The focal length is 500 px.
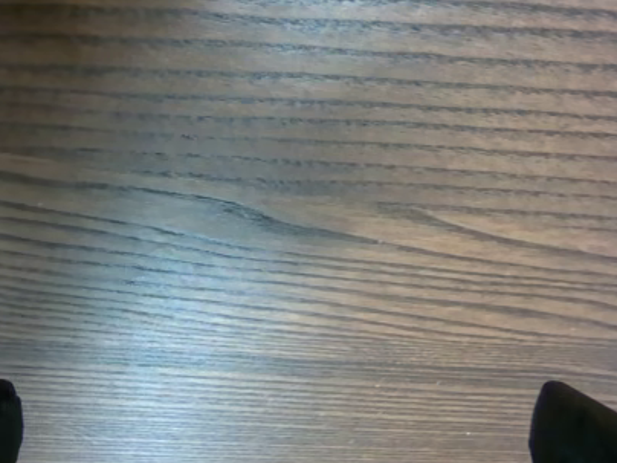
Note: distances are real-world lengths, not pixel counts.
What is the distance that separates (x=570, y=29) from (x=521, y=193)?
0.055m

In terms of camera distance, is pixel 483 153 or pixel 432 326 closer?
pixel 483 153

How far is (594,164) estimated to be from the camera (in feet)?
0.596

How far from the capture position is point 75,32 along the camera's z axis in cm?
12.7

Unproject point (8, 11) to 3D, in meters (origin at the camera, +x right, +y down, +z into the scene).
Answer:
(-0.077, -0.057, 0.121)

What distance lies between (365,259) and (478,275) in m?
0.048

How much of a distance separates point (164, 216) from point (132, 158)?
22mm

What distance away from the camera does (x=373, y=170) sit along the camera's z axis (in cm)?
16.6

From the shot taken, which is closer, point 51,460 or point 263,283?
point 263,283

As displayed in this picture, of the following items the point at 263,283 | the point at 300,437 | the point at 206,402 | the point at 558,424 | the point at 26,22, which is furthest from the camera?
the point at 300,437

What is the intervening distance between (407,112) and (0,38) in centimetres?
11.7

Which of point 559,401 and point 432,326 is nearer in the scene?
point 559,401

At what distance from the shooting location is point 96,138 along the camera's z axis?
5.59 inches

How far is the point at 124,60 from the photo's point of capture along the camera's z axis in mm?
133

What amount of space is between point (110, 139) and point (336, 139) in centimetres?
6.9

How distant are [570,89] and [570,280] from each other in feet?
0.269

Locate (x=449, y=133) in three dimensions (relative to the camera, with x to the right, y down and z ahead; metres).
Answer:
(0.045, -0.032, 0.164)

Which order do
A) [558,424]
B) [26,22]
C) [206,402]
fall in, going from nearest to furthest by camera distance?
1. [558,424]
2. [26,22]
3. [206,402]

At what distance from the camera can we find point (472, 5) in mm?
145

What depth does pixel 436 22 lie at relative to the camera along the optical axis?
145 millimetres

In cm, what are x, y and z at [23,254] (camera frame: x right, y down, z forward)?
(-9.4, 0.8, 15.6)

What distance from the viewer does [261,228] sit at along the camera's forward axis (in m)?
0.169

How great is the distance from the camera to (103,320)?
17.5 centimetres
